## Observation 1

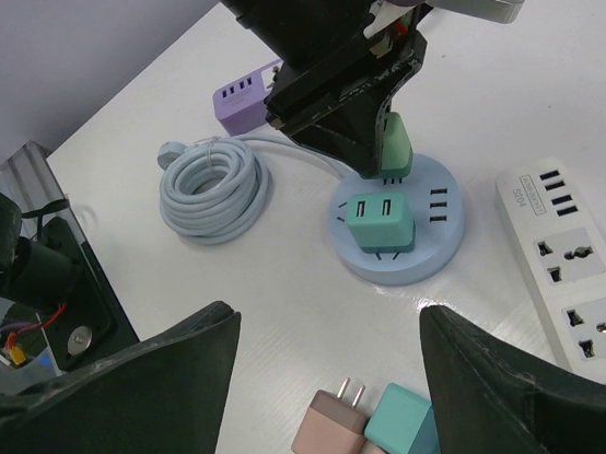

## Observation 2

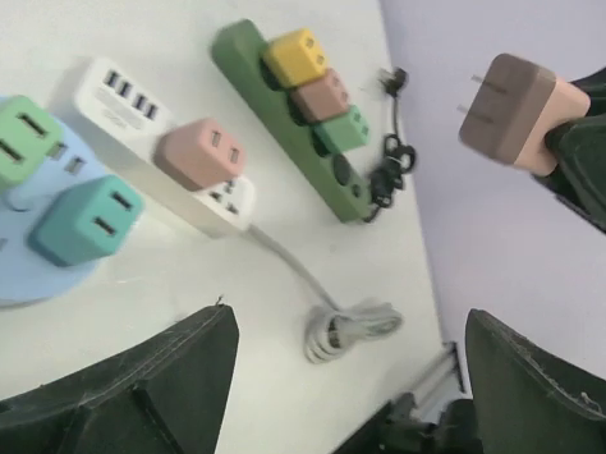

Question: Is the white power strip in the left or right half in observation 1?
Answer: right

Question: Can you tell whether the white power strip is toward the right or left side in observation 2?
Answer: left

